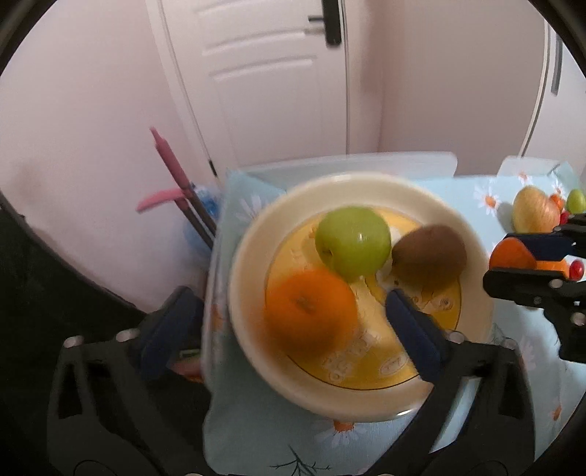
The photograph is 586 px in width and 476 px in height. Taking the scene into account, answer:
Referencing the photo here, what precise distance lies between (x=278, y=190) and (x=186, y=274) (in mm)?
841

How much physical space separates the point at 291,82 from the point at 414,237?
3.192 ft

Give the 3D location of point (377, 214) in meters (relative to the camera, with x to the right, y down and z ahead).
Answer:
(0.062, -0.007, 0.155)

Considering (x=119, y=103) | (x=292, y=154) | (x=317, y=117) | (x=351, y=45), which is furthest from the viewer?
(x=292, y=154)

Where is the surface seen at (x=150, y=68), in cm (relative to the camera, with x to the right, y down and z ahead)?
(-57.6, -63.6, 61.9)

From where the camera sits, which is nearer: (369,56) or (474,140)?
(474,140)

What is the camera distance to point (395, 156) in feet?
0.701

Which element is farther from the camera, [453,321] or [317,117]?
[317,117]

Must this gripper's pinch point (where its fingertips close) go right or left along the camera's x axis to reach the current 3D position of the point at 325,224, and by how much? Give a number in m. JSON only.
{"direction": "right", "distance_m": 0.022}

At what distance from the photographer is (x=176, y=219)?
2.866ft

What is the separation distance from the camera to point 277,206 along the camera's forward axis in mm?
190

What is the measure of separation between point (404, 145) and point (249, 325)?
990 millimetres

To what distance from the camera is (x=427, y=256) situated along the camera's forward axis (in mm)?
135

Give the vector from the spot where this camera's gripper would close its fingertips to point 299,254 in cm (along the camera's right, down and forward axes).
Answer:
(0.7, -0.9, 5.6)

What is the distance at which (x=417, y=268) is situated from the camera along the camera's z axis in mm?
137

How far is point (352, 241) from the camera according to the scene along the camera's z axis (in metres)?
0.137

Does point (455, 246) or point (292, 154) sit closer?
point (455, 246)

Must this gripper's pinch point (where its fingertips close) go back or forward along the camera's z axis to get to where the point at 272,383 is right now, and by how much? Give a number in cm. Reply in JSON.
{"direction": "back", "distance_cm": 3.0}

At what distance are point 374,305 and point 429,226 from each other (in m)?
0.073

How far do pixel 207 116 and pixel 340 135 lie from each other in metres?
0.680

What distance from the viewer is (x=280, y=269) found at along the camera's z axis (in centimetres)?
17.9

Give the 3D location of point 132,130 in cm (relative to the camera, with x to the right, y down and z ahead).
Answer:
(-54.3, -32.0, 57.8)

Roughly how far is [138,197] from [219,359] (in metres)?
0.714

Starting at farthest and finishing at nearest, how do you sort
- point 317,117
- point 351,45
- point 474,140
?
point 317,117
point 351,45
point 474,140

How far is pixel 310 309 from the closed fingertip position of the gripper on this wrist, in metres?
0.023

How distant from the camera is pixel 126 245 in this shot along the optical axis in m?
0.550

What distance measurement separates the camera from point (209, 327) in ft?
0.400
